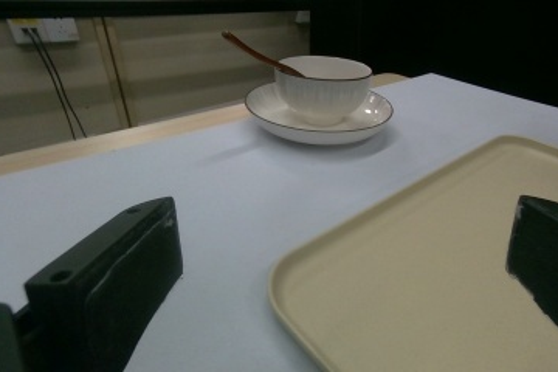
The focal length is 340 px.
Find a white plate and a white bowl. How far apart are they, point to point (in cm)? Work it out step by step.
White plate: at (340, 134), depth ≈ 34.5 cm
White bowl: at (324, 95), depth ≈ 35.7 cm
Gap in the image plane ≈ 4.6 cm
Depth gap = 35.7 - 34.5 = 1.2 cm
Total distance = sqrt(gap in the image plane^2 + depth gap^2) = sqrt(4.6^2 + 1.2^2) = 4.8 cm
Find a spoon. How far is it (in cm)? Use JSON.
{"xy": [227, 34], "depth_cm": 30.8}
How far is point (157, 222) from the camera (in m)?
0.078
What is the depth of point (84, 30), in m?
1.168
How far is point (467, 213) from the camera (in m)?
0.283
